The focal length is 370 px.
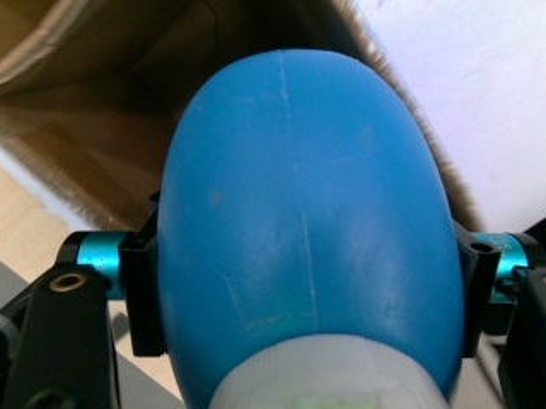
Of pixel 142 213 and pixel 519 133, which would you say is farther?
pixel 519 133

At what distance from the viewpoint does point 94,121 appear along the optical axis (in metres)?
0.153

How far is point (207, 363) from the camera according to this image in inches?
2.63

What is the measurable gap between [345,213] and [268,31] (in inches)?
8.43

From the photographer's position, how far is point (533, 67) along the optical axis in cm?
26.7

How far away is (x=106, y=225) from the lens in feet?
0.332

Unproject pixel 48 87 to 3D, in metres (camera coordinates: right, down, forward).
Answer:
(-0.085, -0.045, 0.137)

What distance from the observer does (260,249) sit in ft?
0.223

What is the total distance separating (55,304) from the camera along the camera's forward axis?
0.064 metres

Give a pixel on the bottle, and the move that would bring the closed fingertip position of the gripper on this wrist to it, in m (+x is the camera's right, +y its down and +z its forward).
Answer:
(304, 222), offset (0.000, -0.004, -0.045)

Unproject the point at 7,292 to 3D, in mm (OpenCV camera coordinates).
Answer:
(-753, 249, 1015)

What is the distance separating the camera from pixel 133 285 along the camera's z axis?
0.265ft

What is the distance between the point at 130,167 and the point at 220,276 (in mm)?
104

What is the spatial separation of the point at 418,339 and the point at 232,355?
0.033 meters

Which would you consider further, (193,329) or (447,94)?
(447,94)

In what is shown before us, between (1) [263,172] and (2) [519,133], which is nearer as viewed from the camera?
(1) [263,172]

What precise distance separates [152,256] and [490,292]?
0.247 feet

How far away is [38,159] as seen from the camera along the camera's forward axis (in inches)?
4.21
